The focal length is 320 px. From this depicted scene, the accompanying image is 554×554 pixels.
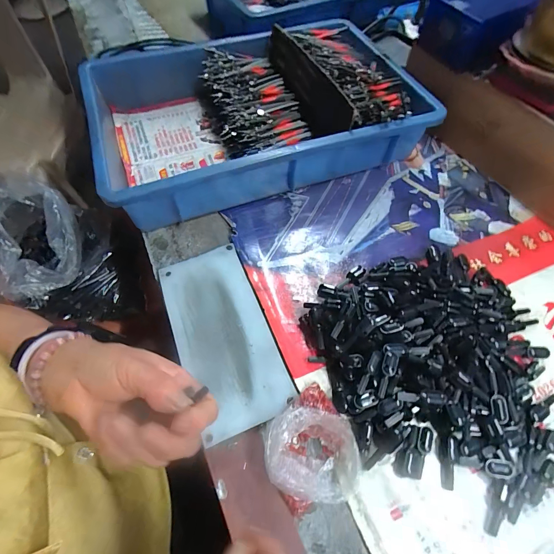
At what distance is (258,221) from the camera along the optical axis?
1.359 ft

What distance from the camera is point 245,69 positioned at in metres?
0.484

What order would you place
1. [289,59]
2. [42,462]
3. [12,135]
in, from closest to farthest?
[42,462], [289,59], [12,135]

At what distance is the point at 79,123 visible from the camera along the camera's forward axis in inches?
40.37

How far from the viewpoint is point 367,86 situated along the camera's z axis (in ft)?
1.390

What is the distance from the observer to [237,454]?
0.277m

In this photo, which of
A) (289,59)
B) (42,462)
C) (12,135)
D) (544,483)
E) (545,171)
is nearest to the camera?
(42,462)

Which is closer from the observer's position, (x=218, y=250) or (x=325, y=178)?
(x=218, y=250)

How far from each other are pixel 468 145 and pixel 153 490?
23.42 inches

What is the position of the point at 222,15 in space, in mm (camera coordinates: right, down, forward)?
(-116, -555, 671)

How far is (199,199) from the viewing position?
1.241 ft

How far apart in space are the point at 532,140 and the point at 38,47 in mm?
1284

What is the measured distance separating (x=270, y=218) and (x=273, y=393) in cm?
22.1

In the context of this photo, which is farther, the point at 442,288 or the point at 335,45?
the point at 335,45

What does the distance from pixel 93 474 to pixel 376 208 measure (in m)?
0.425

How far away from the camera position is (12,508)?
210mm

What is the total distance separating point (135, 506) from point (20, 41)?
130.4 centimetres

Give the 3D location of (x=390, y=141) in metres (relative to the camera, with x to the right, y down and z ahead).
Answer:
(0.147, -0.175, 0.407)

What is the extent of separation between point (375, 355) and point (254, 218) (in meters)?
0.229

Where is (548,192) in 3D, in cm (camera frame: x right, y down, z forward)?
(34.3, -10.6, 39.9)

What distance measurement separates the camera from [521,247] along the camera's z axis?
0.397m

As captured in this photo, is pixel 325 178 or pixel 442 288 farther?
pixel 325 178

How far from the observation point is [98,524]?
0.864 feet
